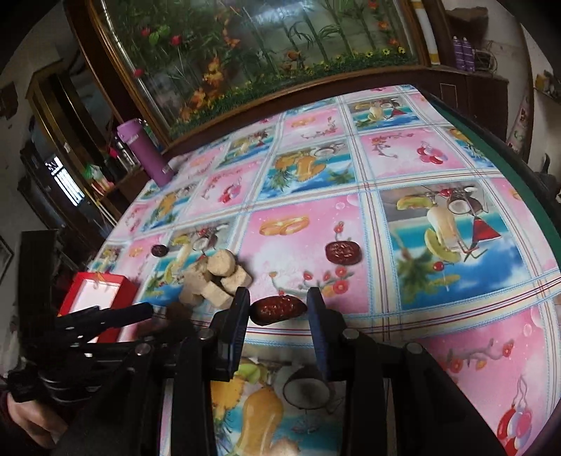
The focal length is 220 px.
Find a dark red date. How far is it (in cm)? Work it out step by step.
Position in the image: (279, 309)
Edge pixels: (274, 295), (281, 321)
Apparent size = sqrt((281 - 274)**2 + (321 - 295)**2) = 27 px
Actual size ~ 1.5 cm
Depth = focal length * actual size / apparent size = 220 * 1.5 / 27 = 12.2 cm
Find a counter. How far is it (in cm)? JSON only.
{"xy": [438, 309], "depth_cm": 10.7}
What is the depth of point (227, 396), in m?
0.12
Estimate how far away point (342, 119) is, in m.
0.36
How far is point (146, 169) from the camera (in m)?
0.50
